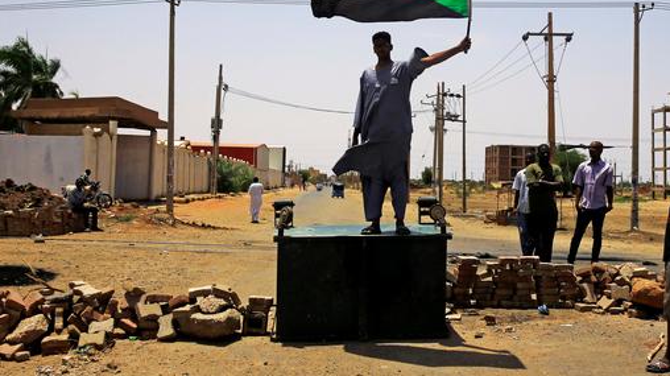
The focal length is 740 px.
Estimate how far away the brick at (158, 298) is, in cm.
723.4
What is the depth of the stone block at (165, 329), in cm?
664.8
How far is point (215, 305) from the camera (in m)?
6.896
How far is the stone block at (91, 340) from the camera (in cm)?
641.0
